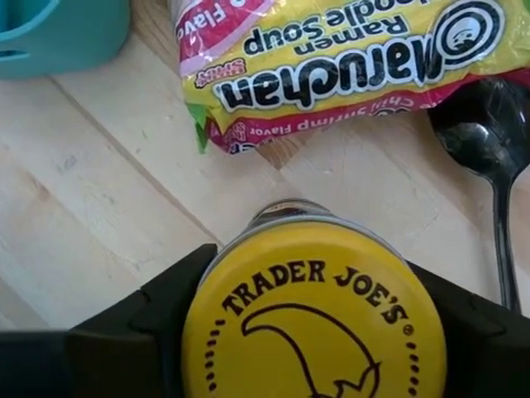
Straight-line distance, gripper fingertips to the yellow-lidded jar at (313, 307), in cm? 4.7
